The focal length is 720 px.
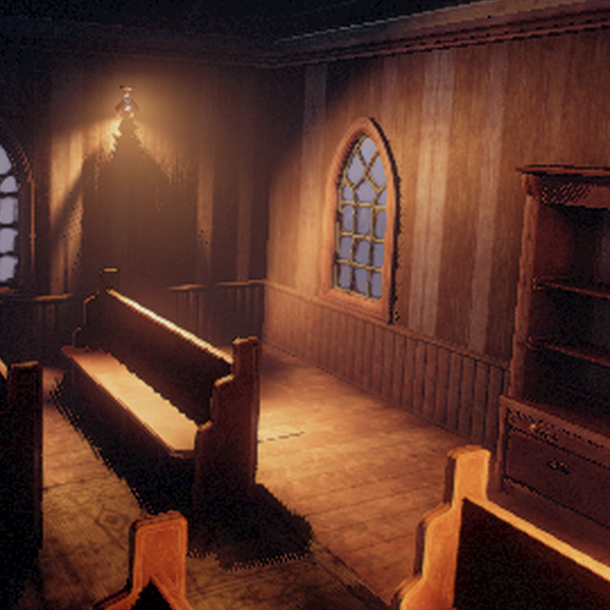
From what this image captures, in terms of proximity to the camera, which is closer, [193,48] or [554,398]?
[554,398]

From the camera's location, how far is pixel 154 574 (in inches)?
115

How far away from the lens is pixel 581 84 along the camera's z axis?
6231 millimetres

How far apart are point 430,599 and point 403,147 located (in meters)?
5.03

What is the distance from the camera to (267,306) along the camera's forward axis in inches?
400

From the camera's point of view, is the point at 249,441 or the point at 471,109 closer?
the point at 249,441

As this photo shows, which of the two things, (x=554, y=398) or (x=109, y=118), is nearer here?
(x=554, y=398)

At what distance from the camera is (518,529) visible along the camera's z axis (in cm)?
368

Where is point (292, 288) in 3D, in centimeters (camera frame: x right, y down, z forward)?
(-22, -26, 972)

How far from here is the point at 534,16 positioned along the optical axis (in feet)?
20.9

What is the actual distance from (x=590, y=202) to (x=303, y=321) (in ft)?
14.5

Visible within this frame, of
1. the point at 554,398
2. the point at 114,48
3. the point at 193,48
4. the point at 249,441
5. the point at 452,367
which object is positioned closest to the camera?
the point at 249,441

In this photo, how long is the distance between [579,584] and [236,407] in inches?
107

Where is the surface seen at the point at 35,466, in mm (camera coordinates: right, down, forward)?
(-1816, 1072, 4721)

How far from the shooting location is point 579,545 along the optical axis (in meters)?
5.88

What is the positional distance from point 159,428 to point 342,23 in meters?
5.32

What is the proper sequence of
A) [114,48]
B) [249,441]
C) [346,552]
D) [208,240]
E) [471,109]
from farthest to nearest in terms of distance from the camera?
[208,240], [114,48], [471,109], [249,441], [346,552]

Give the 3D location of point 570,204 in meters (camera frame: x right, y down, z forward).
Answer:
(1.94, -0.80, 5.91)

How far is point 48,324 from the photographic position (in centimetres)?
842

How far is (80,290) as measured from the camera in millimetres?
8607

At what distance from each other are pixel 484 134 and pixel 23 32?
4979 millimetres

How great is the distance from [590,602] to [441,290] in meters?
4.46

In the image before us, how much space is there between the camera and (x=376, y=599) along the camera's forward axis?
486 cm
